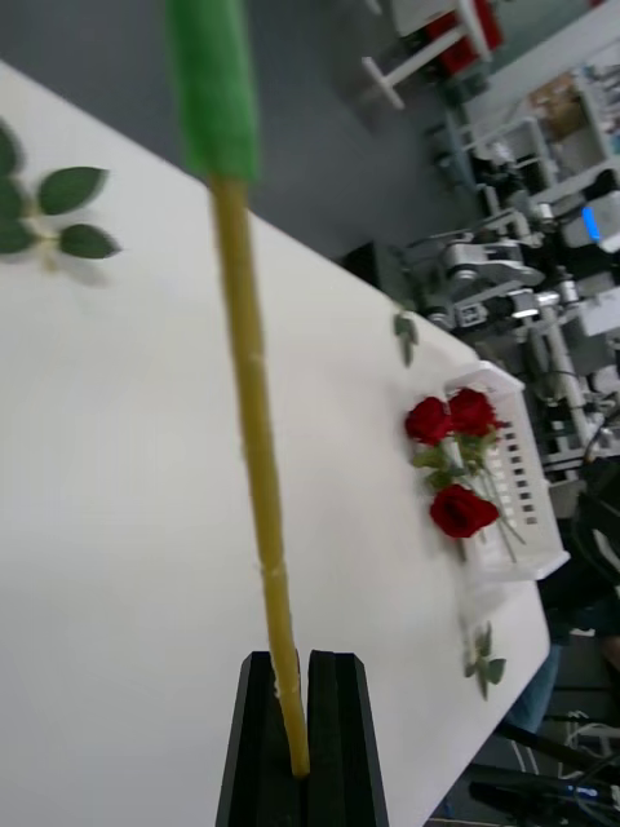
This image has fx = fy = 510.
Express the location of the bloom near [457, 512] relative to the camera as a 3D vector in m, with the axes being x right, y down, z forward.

(0.232, 0.152, 0.780)

